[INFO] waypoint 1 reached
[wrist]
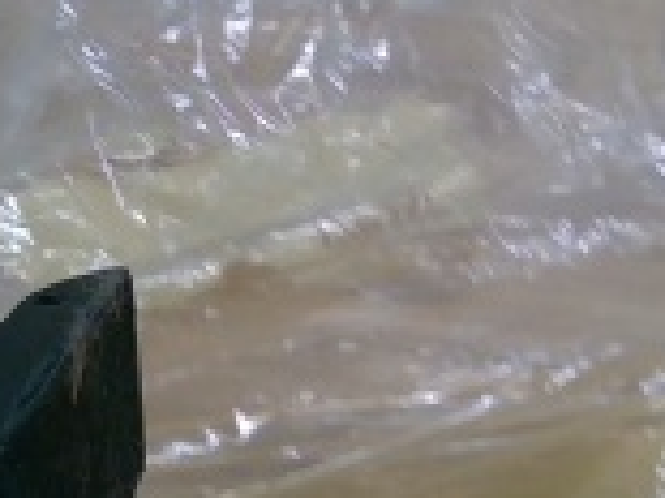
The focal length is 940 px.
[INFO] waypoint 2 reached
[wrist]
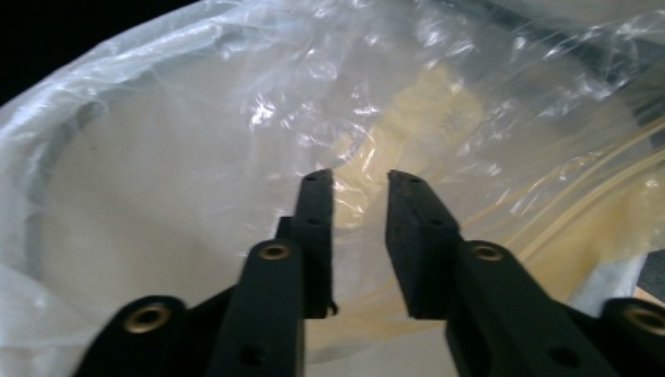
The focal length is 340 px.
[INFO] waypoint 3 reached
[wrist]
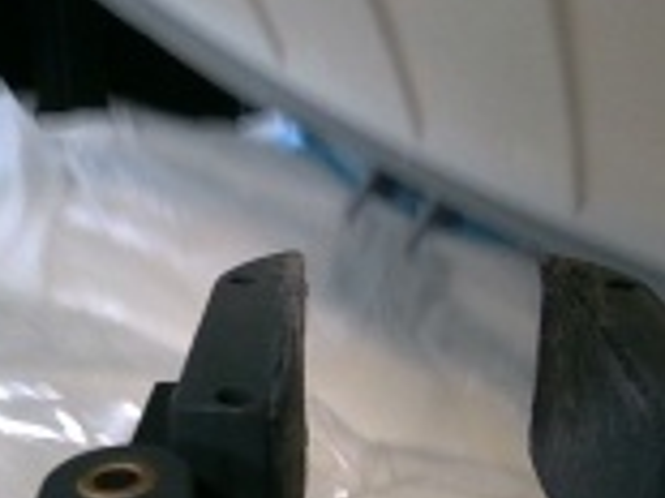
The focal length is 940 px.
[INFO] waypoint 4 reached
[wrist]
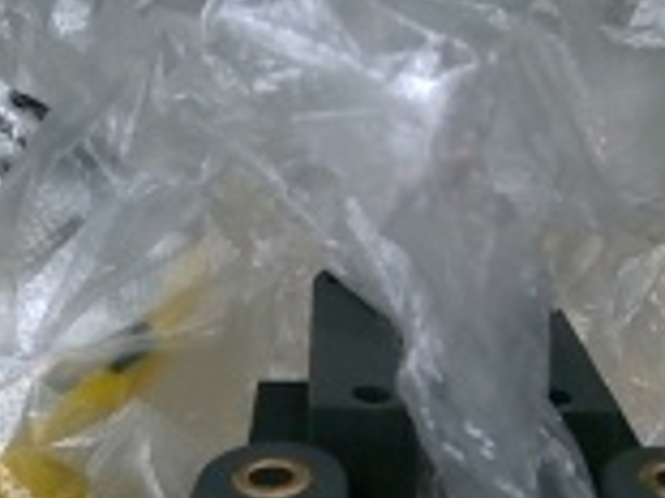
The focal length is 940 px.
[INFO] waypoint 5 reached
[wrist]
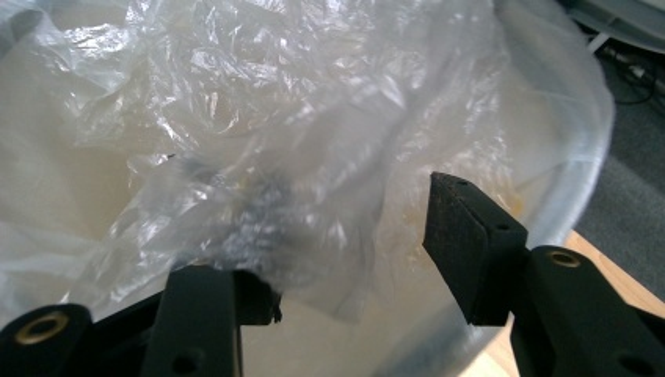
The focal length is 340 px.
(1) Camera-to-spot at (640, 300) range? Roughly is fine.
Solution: I'd estimate 14 inches.
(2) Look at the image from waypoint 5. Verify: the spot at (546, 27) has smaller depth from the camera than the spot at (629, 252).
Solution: Yep
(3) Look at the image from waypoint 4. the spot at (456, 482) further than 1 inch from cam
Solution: Yep
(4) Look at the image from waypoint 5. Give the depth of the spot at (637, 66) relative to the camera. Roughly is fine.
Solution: About 58 inches from the camera.
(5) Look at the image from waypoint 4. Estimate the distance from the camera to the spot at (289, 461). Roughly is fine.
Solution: Approximately 3 inches.
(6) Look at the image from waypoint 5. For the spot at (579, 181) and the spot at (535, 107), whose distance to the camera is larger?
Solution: The spot at (535, 107), I'd say.
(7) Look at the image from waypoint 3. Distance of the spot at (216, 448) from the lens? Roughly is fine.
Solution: I'd say 3 inches.
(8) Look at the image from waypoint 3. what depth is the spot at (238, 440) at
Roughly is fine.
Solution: That's 3 inches.
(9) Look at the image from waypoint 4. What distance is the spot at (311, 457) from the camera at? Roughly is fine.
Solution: Looks like 3 inches.
